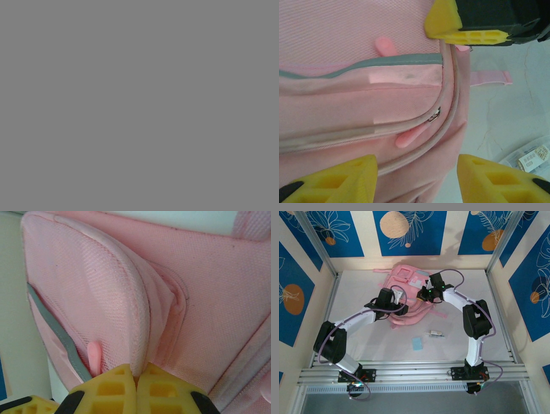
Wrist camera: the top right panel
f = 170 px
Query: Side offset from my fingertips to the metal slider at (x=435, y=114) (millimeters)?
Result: Right by 15 millimeters.
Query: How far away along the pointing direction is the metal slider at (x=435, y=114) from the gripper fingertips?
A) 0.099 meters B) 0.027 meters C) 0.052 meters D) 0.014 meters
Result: C
